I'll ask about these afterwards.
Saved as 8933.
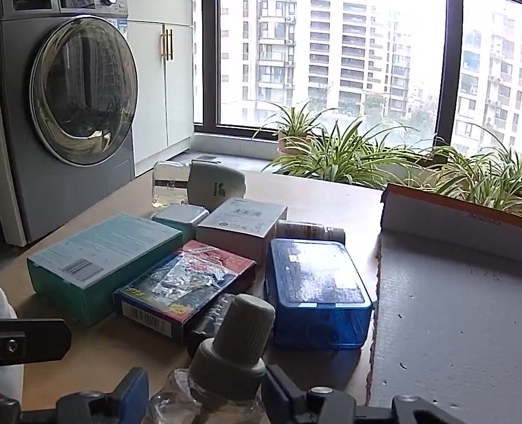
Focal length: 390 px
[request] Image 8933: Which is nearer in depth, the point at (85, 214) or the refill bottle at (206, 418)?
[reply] The refill bottle at (206, 418)
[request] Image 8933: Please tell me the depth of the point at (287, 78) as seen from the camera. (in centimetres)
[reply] 193.0 cm
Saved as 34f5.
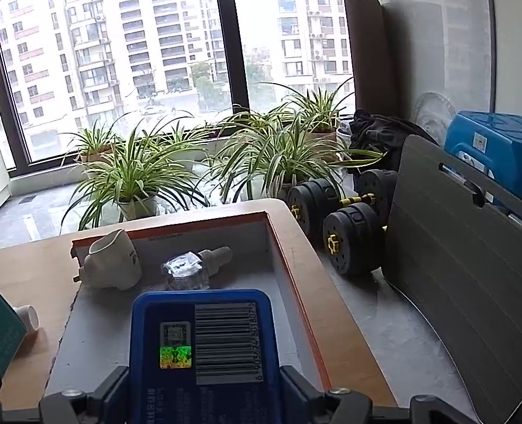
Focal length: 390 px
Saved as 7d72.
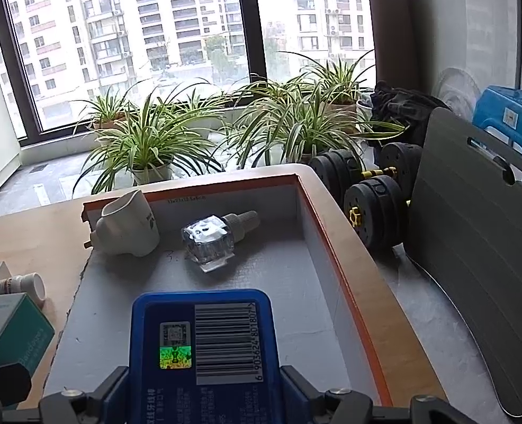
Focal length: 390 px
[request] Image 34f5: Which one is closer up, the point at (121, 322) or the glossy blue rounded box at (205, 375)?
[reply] The glossy blue rounded box at (205, 375)
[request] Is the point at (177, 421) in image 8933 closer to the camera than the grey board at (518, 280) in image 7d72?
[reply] Yes
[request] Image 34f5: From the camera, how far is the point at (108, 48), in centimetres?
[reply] 173.6 cm
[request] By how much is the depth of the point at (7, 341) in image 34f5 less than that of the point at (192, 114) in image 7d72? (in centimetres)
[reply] 116.1 cm
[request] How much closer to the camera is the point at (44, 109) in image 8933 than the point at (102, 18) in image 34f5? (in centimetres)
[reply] 71.8 cm
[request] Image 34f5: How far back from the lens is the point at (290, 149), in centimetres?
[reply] 130.3 cm
